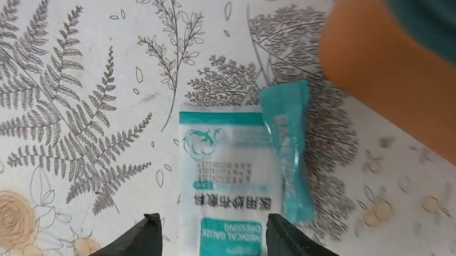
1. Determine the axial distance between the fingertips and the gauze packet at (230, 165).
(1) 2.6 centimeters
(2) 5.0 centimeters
2
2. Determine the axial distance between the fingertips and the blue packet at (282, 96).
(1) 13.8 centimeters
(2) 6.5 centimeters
2
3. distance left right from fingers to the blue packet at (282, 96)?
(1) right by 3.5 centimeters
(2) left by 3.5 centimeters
1
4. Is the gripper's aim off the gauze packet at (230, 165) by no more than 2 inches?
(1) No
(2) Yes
2
